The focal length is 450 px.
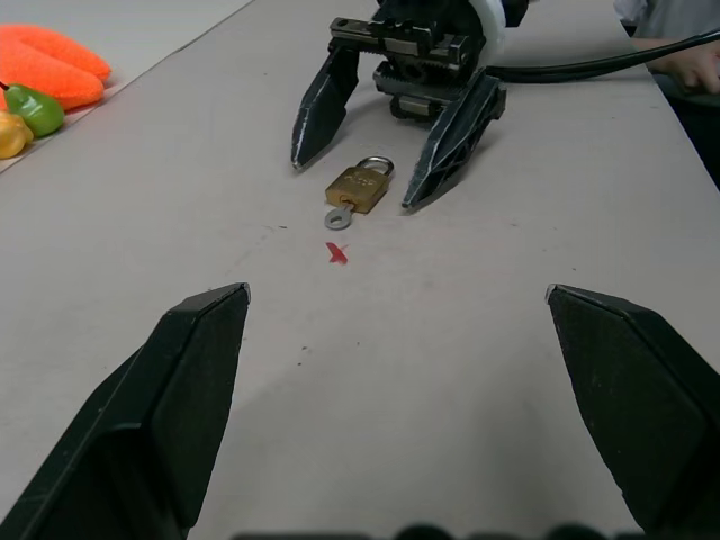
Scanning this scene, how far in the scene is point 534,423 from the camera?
0.403 feet

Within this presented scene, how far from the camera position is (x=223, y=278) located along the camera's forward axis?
0.181 metres

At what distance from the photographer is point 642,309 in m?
0.077

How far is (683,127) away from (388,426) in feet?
0.791

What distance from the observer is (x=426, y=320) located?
159 mm

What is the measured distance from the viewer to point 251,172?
0.781 feet

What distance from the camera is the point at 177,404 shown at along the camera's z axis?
0.064 metres

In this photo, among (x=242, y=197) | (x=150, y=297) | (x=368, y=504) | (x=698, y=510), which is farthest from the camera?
(x=242, y=197)

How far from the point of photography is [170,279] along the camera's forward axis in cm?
18.2

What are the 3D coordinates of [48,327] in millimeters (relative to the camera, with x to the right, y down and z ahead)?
(-119, 21, 166)

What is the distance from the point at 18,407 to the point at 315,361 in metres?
0.098

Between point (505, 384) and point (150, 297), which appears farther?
point (150, 297)

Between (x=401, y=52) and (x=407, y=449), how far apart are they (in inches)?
7.36

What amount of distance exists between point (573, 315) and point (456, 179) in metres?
0.141

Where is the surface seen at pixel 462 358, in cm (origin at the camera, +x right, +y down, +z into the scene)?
(3.3, 2.9, 14.5)

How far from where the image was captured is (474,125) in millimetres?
207

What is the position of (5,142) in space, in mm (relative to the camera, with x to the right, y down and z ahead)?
(-216, -79, 265)

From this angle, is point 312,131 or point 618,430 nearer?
point 618,430

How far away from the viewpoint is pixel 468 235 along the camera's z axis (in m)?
0.191

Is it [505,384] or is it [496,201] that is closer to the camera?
[505,384]

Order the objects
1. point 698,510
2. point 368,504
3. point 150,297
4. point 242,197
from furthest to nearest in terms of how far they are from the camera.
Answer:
point 242,197 > point 150,297 > point 368,504 > point 698,510

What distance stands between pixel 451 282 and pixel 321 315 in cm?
5.2

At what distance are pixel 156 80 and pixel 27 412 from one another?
291 mm
